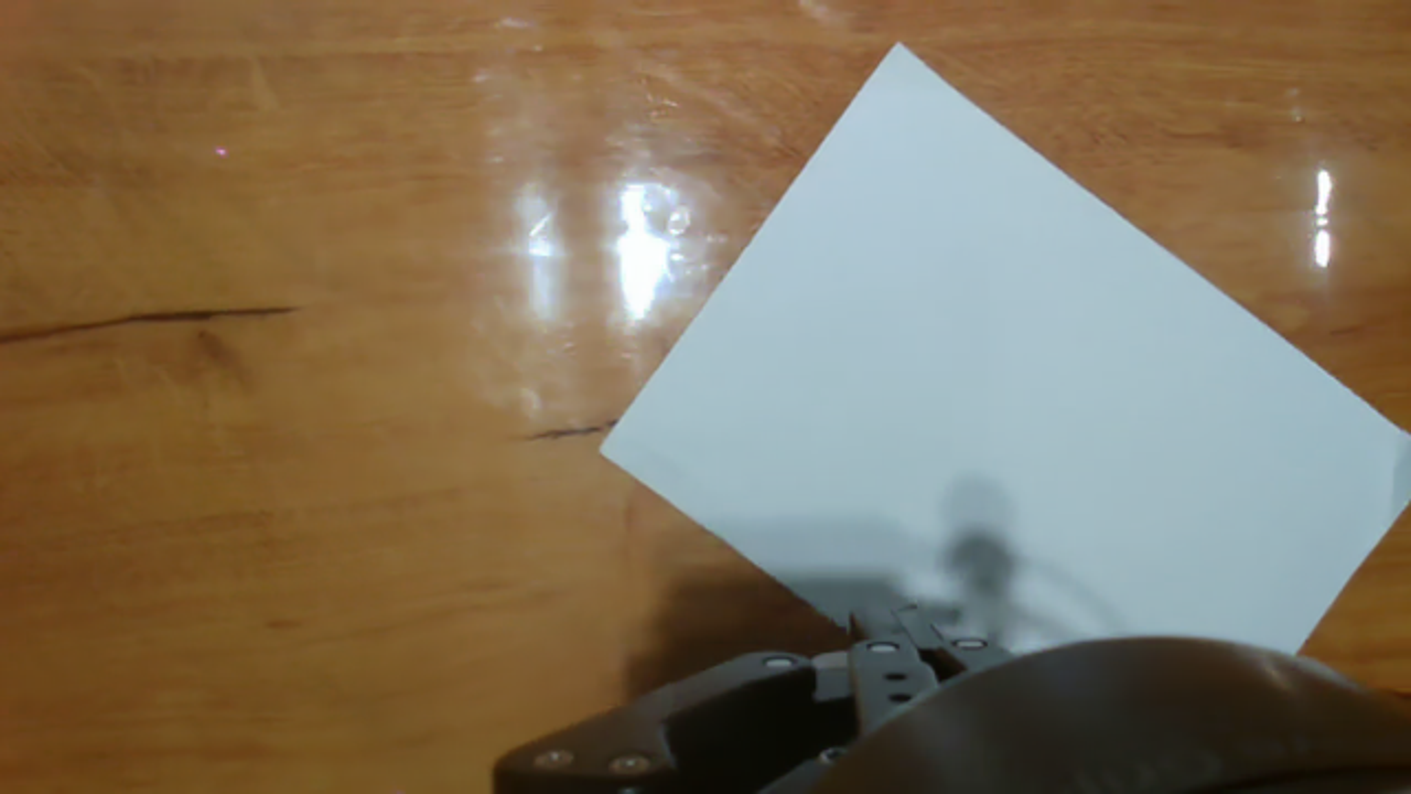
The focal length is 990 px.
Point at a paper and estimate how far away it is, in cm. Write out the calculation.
Position in the image: (966, 411)
Opposite edges: (747, 246), (1295, 647)
Size in pixels = sqrt((1295 - 747)^2 + (647 - 246)^2) = 679 px
Actual size: about 29.4 cm
Depth = focal length * actual size / size in pixels = 990 * 29.4 / 679 = 42.9 cm
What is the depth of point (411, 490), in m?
0.413
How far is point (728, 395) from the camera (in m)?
0.420
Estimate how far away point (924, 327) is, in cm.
42.5
